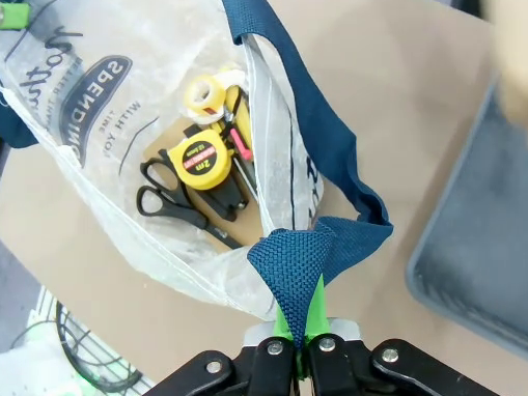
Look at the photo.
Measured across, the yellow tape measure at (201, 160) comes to 58 mm.
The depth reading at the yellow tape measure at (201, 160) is 379 mm.
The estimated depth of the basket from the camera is 362 mm.
